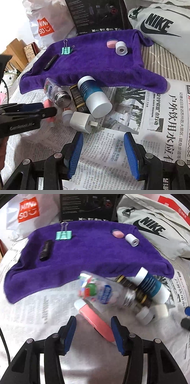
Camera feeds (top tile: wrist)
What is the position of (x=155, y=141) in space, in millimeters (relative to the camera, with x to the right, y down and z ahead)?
(86, 64, 128)

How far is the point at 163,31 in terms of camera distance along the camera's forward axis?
0.21 metres

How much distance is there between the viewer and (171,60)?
0.22m

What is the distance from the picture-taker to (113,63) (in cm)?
25.1

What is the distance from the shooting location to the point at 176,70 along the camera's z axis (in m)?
0.20

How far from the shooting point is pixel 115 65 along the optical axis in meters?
0.24

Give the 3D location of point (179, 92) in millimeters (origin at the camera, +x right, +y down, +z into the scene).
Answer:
(151, -10, 155)

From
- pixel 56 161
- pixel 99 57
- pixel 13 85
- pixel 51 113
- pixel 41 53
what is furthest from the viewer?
pixel 41 53

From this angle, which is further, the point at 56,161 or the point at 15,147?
the point at 15,147

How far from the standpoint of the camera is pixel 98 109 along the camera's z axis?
0.531 feet

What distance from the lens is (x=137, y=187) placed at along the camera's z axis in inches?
3.65

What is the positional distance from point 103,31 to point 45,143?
0.43 meters

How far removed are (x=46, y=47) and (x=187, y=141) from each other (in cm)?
62.6

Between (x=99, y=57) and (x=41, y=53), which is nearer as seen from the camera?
(x=99, y=57)

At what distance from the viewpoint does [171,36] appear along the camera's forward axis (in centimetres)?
19.1

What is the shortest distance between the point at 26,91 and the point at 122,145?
1.051 ft

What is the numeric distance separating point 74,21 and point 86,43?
16.0 centimetres

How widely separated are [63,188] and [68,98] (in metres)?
0.16

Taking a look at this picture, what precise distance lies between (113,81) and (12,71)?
4.365ft

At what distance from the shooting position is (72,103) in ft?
0.72

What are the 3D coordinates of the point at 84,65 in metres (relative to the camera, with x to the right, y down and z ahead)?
(-0.029, -0.076, 0.278)

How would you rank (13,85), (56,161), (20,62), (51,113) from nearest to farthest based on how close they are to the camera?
1. (56,161)
2. (51,113)
3. (13,85)
4. (20,62)
